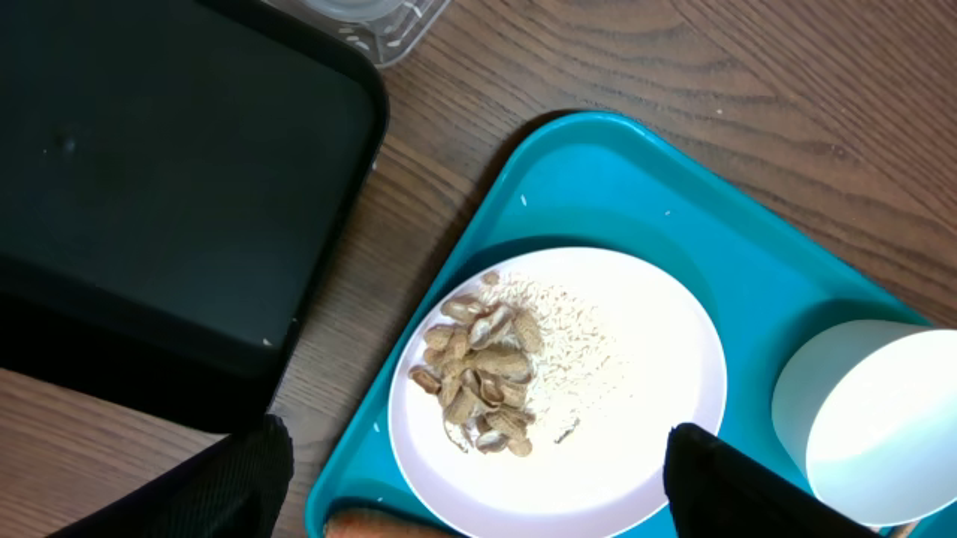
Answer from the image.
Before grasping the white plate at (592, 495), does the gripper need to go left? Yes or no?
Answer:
No
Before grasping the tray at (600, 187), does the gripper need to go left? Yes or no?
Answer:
No
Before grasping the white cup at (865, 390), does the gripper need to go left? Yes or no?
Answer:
No
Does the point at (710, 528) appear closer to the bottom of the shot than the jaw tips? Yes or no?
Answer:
Yes
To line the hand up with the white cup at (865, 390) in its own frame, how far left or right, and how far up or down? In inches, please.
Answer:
right 9.4, then down 5.0
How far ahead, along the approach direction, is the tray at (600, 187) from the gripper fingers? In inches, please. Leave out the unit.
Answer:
6.9
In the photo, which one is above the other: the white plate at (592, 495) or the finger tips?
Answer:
The finger tips
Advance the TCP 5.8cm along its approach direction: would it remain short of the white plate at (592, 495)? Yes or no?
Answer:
Yes
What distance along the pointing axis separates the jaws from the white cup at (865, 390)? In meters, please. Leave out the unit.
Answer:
0.165
